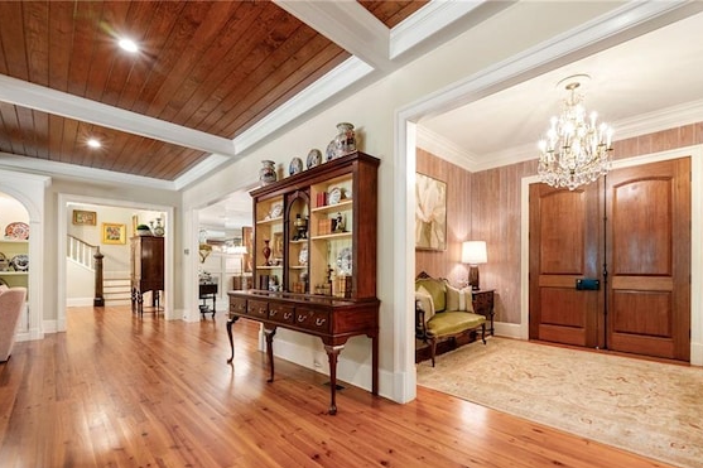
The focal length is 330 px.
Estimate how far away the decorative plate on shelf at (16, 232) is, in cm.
516.4
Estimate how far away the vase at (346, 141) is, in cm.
288.1
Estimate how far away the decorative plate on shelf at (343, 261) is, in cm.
326.8
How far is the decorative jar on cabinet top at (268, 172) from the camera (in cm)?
383.2
